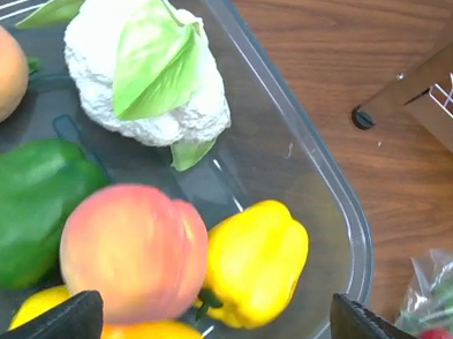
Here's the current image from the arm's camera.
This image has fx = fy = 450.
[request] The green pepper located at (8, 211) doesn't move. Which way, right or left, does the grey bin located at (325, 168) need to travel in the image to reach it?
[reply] left
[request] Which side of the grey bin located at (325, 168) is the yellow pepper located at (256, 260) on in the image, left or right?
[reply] left
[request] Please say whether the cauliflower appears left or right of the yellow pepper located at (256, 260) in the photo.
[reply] left
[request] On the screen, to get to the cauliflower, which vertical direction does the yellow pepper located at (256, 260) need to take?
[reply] up
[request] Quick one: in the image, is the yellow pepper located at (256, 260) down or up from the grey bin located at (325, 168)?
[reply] down
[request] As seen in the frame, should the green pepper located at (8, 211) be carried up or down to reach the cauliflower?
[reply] up
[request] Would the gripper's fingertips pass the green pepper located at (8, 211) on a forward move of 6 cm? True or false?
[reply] false
